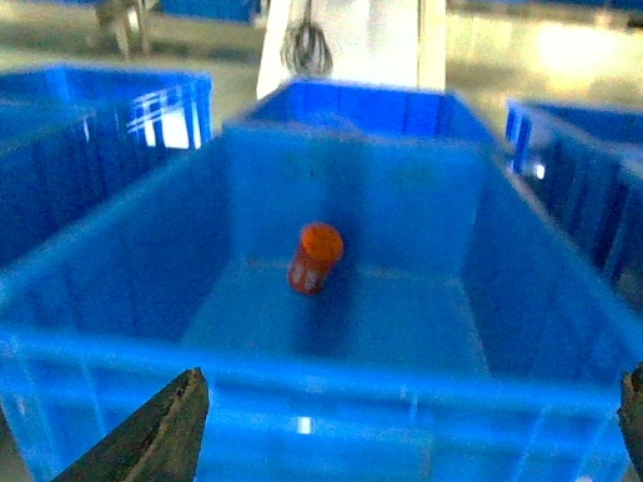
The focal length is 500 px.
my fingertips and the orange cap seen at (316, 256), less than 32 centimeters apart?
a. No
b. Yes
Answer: a
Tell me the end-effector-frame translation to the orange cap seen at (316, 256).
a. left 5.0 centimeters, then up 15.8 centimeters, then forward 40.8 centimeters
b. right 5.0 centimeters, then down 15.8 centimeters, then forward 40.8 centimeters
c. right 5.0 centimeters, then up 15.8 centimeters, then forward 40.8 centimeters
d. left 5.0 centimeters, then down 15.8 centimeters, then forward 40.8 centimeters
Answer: d
